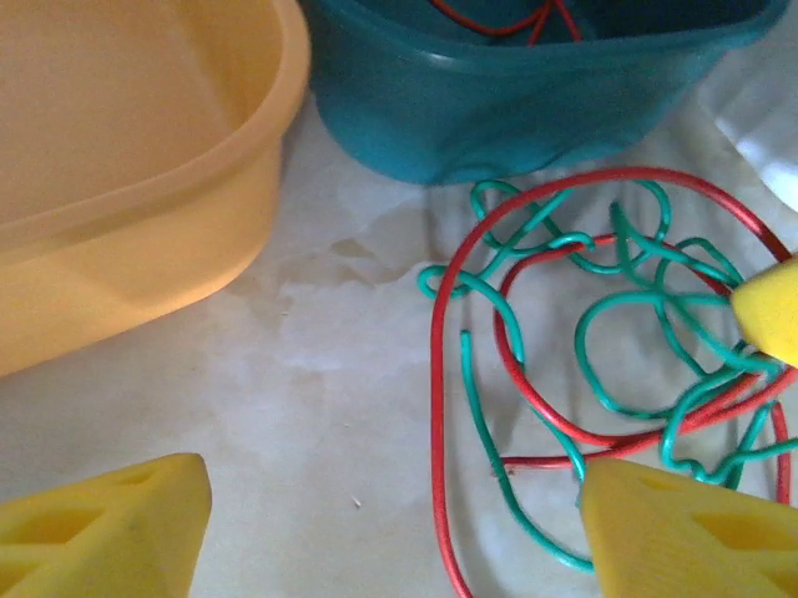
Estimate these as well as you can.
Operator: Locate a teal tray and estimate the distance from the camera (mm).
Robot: <499, 112>, 140 millimeters
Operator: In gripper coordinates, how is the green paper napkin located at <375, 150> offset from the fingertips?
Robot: I can't spot any green paper napkin.
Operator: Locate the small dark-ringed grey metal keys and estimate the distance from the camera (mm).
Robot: I don't see the small dark-ringed grey metal keys anywhere in the frame.
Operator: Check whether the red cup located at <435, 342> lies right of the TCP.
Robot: No red cup in view, so I can't say.
